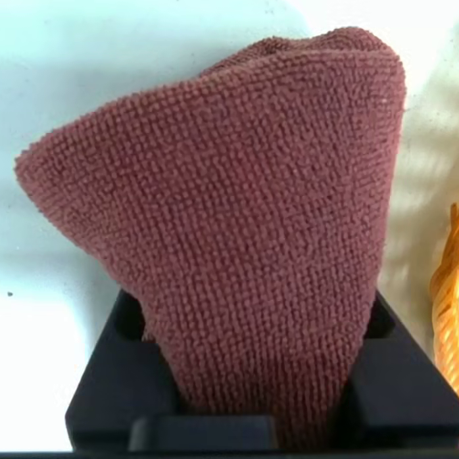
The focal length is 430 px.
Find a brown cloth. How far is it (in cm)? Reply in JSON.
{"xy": [214, 183], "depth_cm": 6.8}
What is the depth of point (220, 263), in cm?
7.1
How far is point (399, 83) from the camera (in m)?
0.07
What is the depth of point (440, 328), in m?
0.14
